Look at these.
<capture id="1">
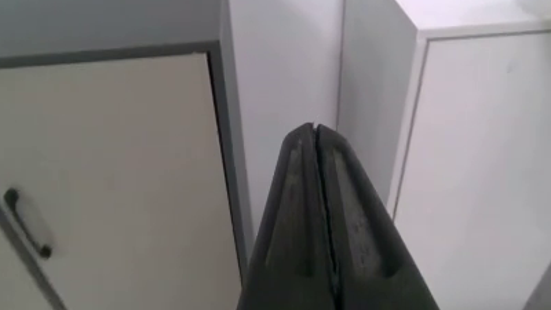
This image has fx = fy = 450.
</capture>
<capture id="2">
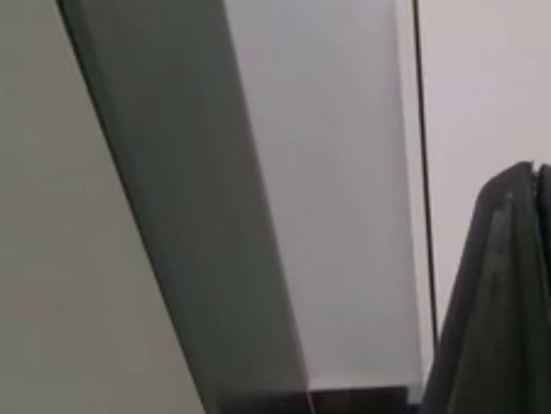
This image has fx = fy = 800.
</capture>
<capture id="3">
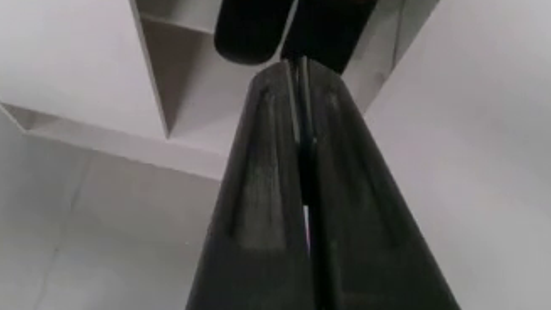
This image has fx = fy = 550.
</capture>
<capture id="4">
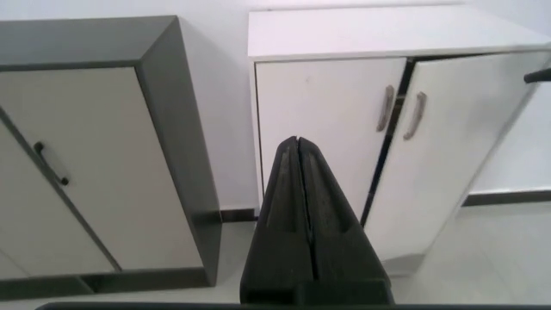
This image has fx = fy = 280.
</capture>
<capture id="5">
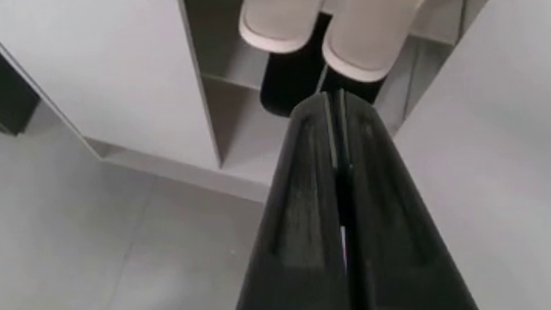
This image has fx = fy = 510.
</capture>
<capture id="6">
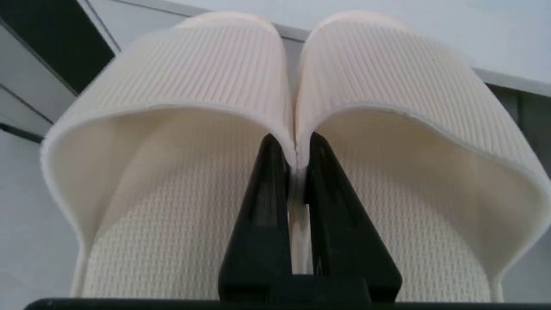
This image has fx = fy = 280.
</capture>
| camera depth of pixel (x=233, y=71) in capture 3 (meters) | 0.879 |
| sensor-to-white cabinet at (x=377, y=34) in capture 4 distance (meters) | 0.539 |
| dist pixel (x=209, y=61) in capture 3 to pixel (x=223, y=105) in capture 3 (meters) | 0.081 |
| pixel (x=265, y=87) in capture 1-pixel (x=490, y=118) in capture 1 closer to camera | pixel (x=490, y=118) in capture 1 |
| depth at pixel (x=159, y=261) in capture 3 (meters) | 0.964 |
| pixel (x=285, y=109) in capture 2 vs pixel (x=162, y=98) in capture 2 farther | pixel (x=285, y=109) in capture 2 |
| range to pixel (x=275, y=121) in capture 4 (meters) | 0.549 |
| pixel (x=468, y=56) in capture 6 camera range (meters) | 0.250 |
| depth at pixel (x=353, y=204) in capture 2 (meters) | 0.925 |
